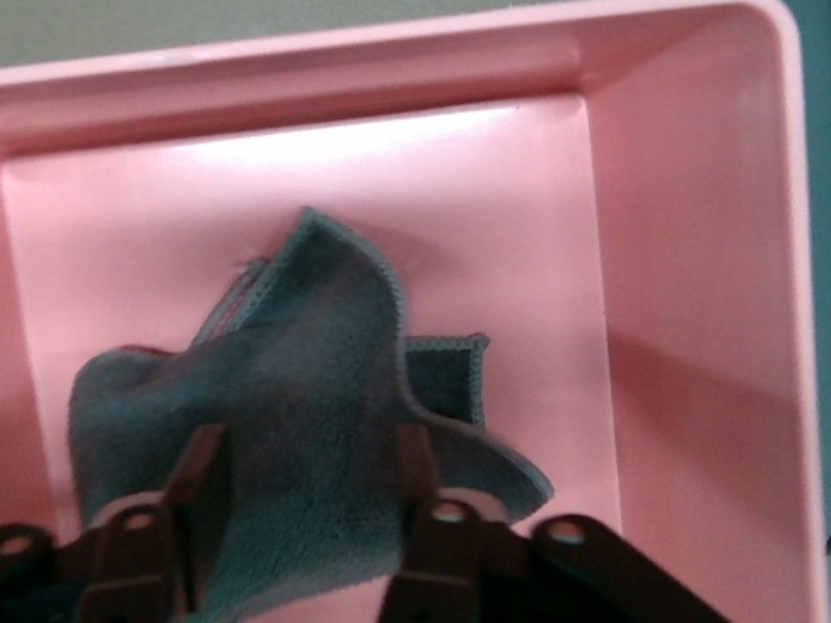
gripper-frame up/down to the bin at pixel 574,174 (centimeters; positive means down) ... -6.5
the bin at pixel 574,174 side relative to gripper (left/right) ... right
approach-axis distance from the fingertips to the cloth at pixel 301,367 (centimeters) ... 4.8
